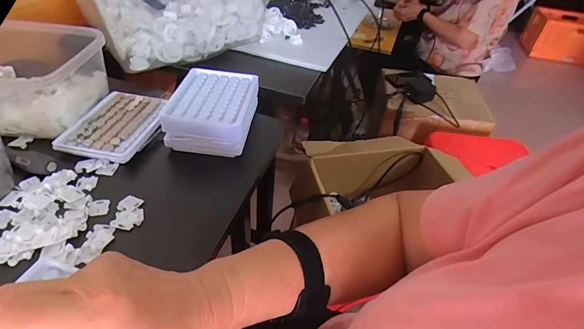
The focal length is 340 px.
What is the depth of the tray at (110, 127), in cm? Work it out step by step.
Endpoints: (52, 147), (167, 101)
True size ≈ 16.4 cm
Apparent size = √((167 − 52)² + (147 − 101)²) = 124 px
Distance from the camera = focal length × true size ÷ apparent size = 340 × 16.4 ÷ 124 = 45.0 cm
